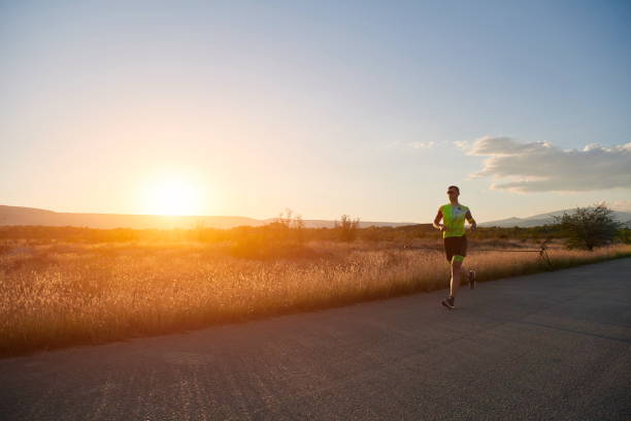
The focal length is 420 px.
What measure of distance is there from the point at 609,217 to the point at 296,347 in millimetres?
35130

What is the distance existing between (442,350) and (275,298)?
11.7 ft

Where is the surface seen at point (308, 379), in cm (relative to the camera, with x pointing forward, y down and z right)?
(396, 158, -6)

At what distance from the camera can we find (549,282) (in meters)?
12.8

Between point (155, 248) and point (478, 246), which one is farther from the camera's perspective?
point (478, 246)

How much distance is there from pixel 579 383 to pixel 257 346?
343 centimetres

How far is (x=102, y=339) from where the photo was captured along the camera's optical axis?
5.54 m

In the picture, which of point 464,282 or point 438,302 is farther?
point 464,282

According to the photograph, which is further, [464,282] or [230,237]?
[230,237]

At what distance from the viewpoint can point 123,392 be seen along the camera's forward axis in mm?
3602

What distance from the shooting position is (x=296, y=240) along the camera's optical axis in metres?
36.7

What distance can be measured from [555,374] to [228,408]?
323 centimetres

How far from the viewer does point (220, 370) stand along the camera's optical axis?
13.8ft

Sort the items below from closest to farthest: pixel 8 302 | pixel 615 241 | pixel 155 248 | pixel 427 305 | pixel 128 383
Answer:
pixel 128 383 → pixel 8 302 → pixel 427 305 → pixel 155 248 → pixel 615 241

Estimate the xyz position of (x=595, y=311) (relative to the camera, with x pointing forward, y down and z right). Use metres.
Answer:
(7.88, 1.87, 5.21)

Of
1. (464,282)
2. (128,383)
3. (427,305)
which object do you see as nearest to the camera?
(128,383)

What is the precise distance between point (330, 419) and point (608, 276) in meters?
15.5

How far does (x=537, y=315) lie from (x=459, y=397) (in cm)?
468

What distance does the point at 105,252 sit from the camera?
89.0 feet

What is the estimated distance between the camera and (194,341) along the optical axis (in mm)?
5508

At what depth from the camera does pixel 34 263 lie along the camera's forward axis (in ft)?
62.6

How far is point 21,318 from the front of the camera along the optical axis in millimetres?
5457

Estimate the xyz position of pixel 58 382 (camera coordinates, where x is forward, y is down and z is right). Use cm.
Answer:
(388, 157, -236)
